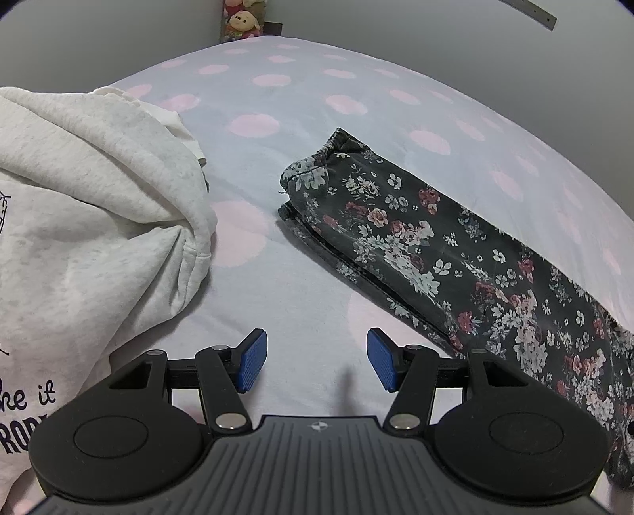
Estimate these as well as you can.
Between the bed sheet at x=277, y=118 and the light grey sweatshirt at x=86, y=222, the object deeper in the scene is the bed sheet.
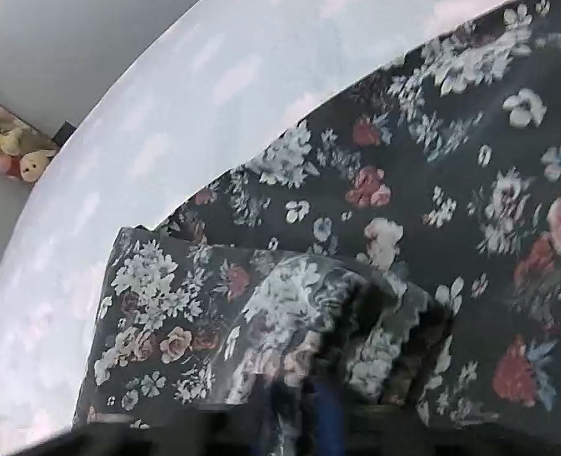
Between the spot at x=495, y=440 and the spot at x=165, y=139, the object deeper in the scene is the spot at x=165, y=139.
